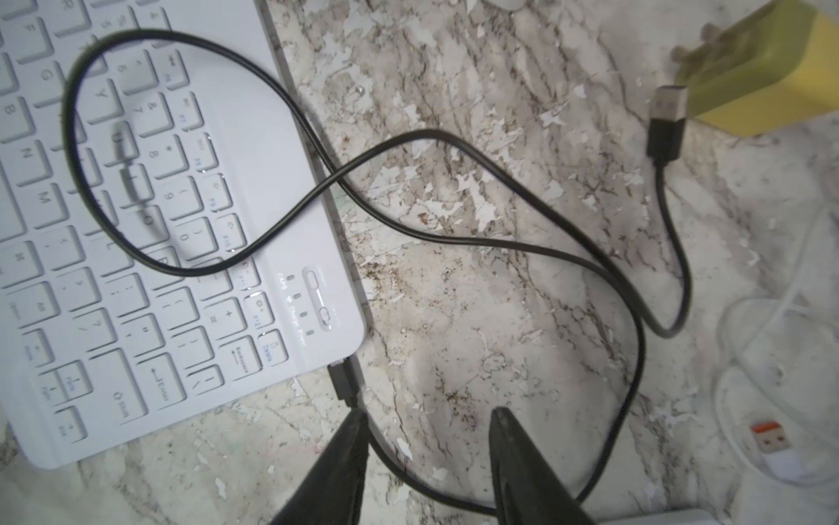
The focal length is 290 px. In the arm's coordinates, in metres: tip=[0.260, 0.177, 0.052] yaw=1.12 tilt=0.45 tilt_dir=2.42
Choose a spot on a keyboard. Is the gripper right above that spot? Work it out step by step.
Keyboard: at (132, 347)
Spot straight below the gripper: (411, 372)
Gap right in the picture ≈ -0.120 m
Gap up in the picture ≈ 0.015 m
Picture right, in the arm's axes = (cos(yaw), sin(yaw)) = (cos(1.12), sin(1.12)) = (0.436, 0.900)
Picture up, in the arm's axes = (-sin(yaw), cos(yaw)) = (-0.900, 0.436)
Move = gap right * picture right + gap up * picture up = -0.120 * (0.436, 0.900) + 0.015 * (-0.900, 0.436) = (-0.066, -0.101) m
New position = tip + move = (0.260, 0.177) + (-0.066, -0.101) = (0.194, 0.076) m
Length of the move = sqrt((-0.066)^2 + (-0.101)^2) = 0.121 m
Lined up (within 0.02 m)? 0.121 >= 0.02, so no
